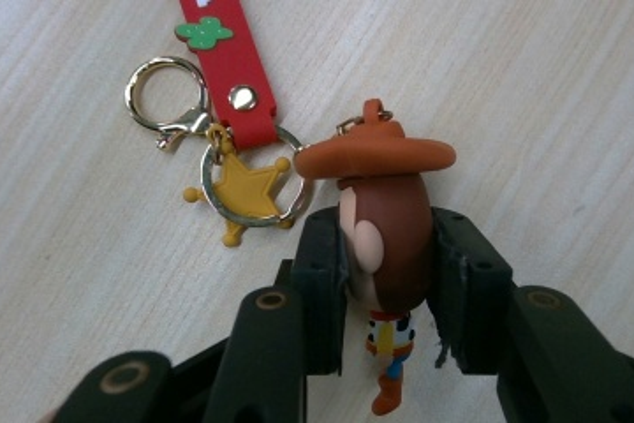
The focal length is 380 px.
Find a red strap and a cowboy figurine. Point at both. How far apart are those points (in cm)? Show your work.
Red strap: at (231, 60), depth ≈ 10.6 cm
Cowboy figurine: at (375, 161), depth ≈ 7.2 cm
Offset across the image ≈ 5.0 cm
Depth offset = 10.6 − 7.2 = 3.4 cm
Straight-line distance = √(offset across the image² + depth offset²) = √(5.0² + 3.4²) = 6.0 cm
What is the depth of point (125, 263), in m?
0.110
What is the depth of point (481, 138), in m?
0.114
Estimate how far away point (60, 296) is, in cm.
11.0
